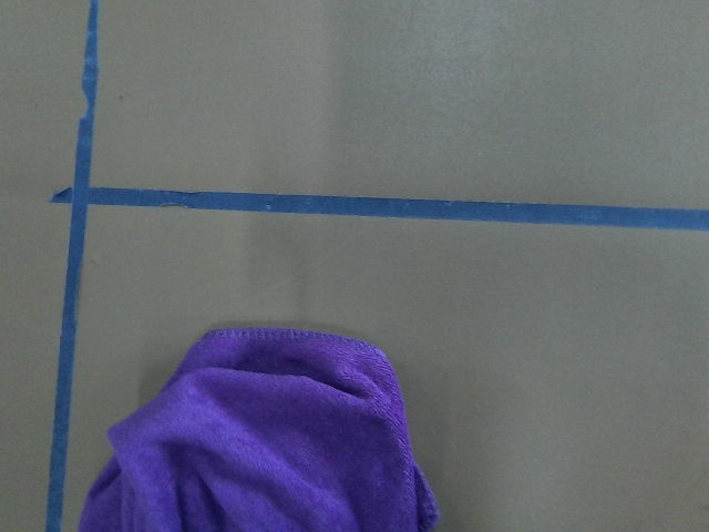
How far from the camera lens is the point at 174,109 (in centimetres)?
29.0

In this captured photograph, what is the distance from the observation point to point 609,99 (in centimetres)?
25.7

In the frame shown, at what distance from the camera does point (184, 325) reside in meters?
0.28

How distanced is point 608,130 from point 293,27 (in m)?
0.17

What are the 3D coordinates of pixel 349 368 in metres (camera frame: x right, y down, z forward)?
(-0.003, 0.051, 0.253)

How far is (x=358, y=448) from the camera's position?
0.825 ft

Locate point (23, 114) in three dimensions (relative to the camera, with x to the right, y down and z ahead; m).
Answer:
(-0.197, -0.089, 0.303)

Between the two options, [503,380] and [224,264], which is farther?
[224,264]

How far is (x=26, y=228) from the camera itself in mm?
300

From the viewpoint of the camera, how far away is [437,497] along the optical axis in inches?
10.32

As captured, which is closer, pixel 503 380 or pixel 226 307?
pixel 503 380

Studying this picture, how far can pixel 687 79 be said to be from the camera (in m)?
0.25

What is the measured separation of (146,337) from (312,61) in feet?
0.58

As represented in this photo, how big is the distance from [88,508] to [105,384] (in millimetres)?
64

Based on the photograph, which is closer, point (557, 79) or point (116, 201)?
point (557, 79)

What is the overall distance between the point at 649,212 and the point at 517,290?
7.4cm

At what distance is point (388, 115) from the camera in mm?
273

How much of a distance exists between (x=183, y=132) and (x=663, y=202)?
10.04 inches

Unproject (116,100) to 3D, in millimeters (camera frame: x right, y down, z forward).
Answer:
(-138, -95, 295)

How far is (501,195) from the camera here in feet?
0.86

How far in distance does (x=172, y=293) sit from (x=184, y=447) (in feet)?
0.28
